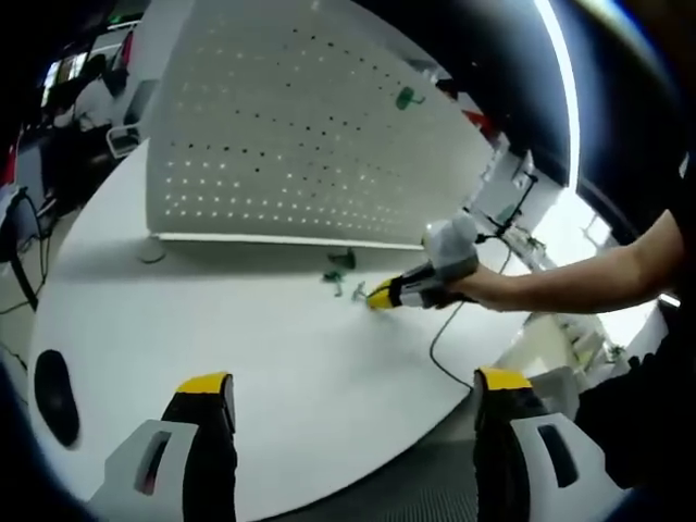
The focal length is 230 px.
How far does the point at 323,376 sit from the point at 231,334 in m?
0.12

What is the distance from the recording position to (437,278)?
11.93 inches

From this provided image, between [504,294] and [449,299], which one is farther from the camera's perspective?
[449,299]

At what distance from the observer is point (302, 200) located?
36.5 cm

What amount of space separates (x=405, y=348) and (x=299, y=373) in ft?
0.56

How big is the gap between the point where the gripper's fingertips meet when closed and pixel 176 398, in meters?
0.09

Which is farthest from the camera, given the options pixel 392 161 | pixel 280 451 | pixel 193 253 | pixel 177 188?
pixel 392 161

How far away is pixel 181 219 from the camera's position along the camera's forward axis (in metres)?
0.27

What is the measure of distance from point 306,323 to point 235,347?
0.10 m

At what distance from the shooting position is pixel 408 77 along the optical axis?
0.885ft

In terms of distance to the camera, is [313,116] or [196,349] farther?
[313,116]

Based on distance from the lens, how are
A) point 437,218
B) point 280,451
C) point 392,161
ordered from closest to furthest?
point 280,451
point 392,161
point 437,218

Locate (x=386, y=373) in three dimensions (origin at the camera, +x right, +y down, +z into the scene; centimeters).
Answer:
(4.7, 14.3, 28.5)

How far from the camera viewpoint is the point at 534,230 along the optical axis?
370.6 centimetres

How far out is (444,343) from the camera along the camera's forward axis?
38.2 cm

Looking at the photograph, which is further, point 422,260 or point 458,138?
point 422,260

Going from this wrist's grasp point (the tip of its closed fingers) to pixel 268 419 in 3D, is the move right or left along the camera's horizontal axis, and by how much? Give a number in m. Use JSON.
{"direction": "left", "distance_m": 0.079}

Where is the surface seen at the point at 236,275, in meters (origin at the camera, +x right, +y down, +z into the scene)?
(-0.163, 0.013, 0.301)

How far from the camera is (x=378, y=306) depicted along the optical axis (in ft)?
1.16

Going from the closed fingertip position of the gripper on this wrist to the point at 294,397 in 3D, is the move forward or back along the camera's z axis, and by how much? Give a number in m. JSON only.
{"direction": "forward", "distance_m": 0.087}

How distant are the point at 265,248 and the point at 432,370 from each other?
337 millimetres

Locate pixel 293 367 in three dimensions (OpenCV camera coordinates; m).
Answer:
(-0.066, 0.114, 0.240)

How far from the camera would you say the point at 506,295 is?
0.832 ft

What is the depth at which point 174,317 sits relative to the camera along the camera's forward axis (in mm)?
207

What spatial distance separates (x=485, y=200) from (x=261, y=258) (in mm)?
5125

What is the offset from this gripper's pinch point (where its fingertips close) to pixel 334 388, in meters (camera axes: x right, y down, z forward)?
(-0.017, 0.090, 0.115)

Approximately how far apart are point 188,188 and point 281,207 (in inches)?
6.05
